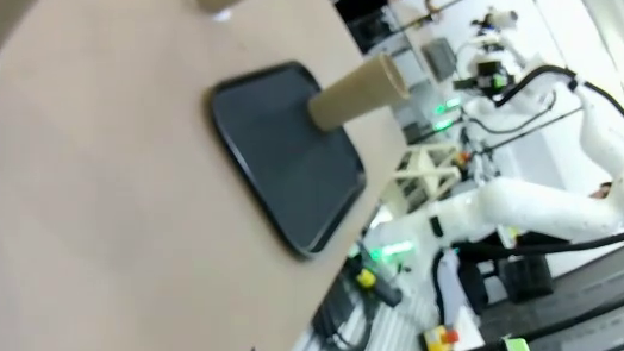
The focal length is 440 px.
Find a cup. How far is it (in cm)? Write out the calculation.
Position in the image: (372, 87)
Opposite edges: (348, 76), (363, 113)
Span in pixels = sqrt((363 - 348)^2 + (113 - 76)^2) = 40 px
Real span: about 6.8 cm
Depth = focal length * real span / span in pixels = 440 * 6.8 / 40 = 74.8 cm
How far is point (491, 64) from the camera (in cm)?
97.9
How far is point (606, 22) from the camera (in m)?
3.360
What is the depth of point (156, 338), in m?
0.336
